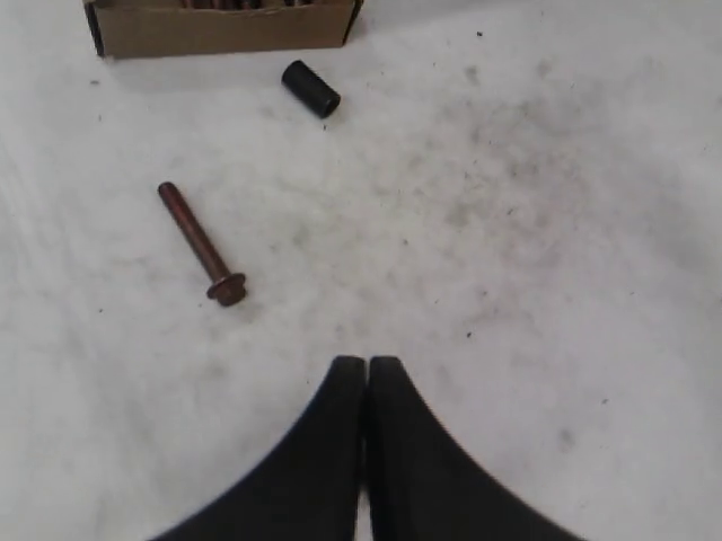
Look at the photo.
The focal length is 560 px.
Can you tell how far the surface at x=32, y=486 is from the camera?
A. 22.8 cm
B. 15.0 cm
A. 22.8 cm
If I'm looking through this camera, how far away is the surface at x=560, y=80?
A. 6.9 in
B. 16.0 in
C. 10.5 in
B. 16.0 in
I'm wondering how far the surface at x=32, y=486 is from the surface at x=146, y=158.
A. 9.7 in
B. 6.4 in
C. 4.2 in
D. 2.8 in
B. 6.4 in
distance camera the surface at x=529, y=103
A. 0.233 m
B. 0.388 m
B. 0.388 m
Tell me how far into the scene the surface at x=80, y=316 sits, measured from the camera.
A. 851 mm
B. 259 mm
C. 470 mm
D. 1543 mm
B. 259 mm
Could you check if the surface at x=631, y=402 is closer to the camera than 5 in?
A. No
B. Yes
A. No
